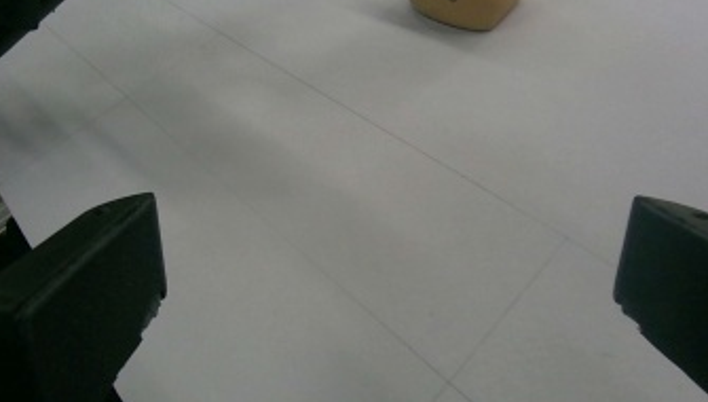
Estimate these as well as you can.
Query: distance from camera to the spot at pixel [681, 9] in inches?
Result: 12.1 inches.
Query: Looking from the camera, how much further away is the spot at pixel [28, 221] than the spot at pixel [239, 377] in inches?
Result: 3.0 inches.
Query: need distance the spot at pixel [28, 221] to the spot at pixel [698, 37]
Give it in inches.
Result: 17.5 inches.
Query: Estimate how far from the lens the spot at pixel [616, 51] is. Give it in inches.
Result: 11.6 inches.
Query: Measure the spot at pixel [571, 121] to the spot at pixel [616, 51], straight line. Give it in inches.
Result: 2.8 inches.
Query: Can you tell how far the spot at pixel [571, 121] is from the camera in inches?
Result: 10.5 inches.
Query: What's the as-the-crow-flies distance from the spot at pixel [239, 377] to the spot at pixel [681, 9] in inches?
Result: 14.1 inches.
Query: Give me the depth of the spot at pixel [599, 117]. Give it in inches.
Result: 10.5 inches.
